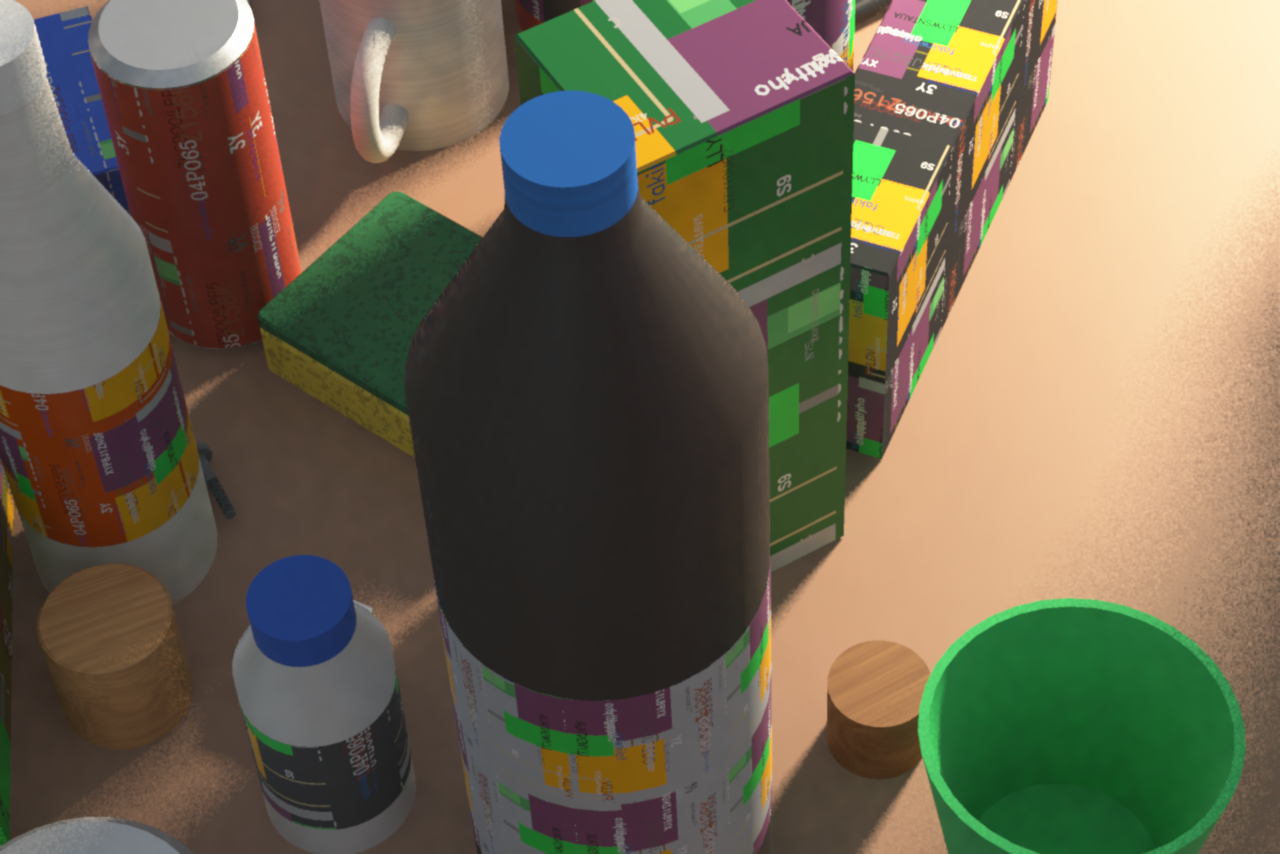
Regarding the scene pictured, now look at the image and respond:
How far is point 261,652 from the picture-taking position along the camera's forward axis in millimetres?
839

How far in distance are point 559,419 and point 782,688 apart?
276 millimetres

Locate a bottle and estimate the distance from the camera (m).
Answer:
(598, 511), 0.683 m

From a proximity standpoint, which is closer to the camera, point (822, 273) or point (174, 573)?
point (822, 273)

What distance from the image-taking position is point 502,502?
0.687 m

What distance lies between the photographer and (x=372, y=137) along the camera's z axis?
103.3 centimetres

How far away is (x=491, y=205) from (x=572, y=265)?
41.3 centimetres

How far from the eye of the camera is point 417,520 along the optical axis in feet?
3.207

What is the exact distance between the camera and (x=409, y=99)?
106.6 centimetres

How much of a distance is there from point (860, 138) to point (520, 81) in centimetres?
16.1

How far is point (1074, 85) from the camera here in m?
1.095

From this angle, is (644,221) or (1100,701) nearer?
(644,221)

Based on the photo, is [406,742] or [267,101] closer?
[406,742]

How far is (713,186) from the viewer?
805mm

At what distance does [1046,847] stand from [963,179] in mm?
231

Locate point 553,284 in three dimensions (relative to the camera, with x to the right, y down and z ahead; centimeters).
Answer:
(-1.9, -3.2, 66.2)

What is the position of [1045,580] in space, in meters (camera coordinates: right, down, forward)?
(0.131, 0.050, 0.952)

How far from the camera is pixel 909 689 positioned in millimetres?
892

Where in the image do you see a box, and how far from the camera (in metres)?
[931, 179], 0.940 metres
